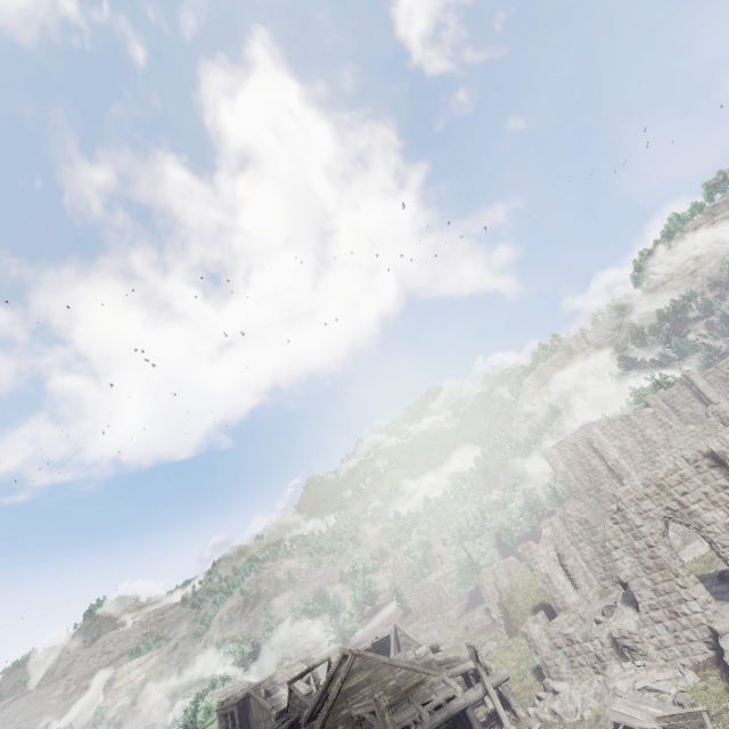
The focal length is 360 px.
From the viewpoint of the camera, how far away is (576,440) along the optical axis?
127ft

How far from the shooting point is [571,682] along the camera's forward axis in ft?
64.1

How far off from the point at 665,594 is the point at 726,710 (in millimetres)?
4412

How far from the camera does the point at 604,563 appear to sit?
91.2ft

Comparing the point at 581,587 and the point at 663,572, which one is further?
the point at 581,587

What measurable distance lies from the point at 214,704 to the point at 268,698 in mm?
29097

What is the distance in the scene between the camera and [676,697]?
14750 mm

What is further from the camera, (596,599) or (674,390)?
(674,390)

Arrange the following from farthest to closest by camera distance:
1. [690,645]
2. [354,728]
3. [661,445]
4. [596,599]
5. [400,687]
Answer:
[661,445] > [596,599] > [400,687] > [354,728] > [690,645]

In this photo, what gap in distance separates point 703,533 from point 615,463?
2095cm

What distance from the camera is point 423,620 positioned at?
74.9m

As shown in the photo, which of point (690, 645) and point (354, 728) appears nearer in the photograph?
point (690, 645)

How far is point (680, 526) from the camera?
1198 inches

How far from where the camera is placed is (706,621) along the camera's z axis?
16.5 metres

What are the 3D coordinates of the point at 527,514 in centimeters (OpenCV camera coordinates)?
(3400, 3115, 7581)

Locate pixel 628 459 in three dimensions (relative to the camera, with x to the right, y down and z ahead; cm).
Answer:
(2555, 921, 3531)

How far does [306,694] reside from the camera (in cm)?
4506

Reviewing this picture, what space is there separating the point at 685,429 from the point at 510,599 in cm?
2167

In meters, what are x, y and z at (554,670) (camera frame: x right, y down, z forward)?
(10.67, 17.20, 20.50)

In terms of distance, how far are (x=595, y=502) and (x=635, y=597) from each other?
20.9m

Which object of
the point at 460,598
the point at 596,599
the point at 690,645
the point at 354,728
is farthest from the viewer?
the point at 460,598

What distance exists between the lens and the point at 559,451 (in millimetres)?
39750

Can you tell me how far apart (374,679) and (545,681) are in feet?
31.8
